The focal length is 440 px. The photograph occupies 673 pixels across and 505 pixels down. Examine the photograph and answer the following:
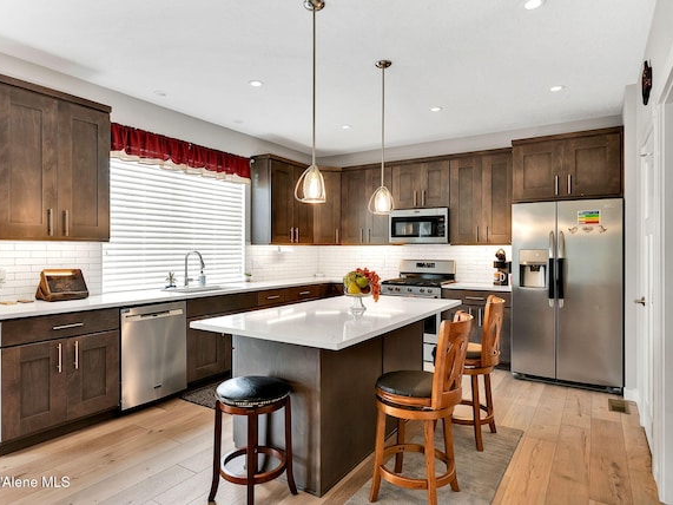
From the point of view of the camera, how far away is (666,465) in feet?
7.44

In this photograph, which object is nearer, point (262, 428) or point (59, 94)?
point (262, 428)

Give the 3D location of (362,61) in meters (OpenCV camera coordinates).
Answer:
(0.19, -1.41, 3.25)

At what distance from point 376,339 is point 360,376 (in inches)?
11.7

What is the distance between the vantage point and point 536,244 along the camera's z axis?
4393mm

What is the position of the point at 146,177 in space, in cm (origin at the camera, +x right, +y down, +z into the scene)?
(-184, -73, 422)

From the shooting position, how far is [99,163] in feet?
11.2

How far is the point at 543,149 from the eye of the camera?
4505 mm

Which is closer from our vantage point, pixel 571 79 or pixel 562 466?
pixel 562 466

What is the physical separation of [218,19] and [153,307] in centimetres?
221

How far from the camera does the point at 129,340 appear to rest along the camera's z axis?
3.35 metres

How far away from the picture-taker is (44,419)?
284 centimetres

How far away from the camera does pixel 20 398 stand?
272 cm

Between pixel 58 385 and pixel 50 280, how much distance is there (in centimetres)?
81

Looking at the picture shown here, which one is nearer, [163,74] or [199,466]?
[199,466]

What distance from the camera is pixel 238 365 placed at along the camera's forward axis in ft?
8.72

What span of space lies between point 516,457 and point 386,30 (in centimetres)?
282

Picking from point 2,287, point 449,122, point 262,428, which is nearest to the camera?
point 262,428

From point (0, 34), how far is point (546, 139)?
4634 mm

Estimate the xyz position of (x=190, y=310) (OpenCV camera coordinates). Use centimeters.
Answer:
(-129, 51, 383)

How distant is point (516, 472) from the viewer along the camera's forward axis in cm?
261

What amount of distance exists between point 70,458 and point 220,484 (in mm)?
1056

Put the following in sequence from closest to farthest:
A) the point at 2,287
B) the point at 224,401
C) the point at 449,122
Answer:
the point at 224,401 < the point at 2,287 < the point at 449,122
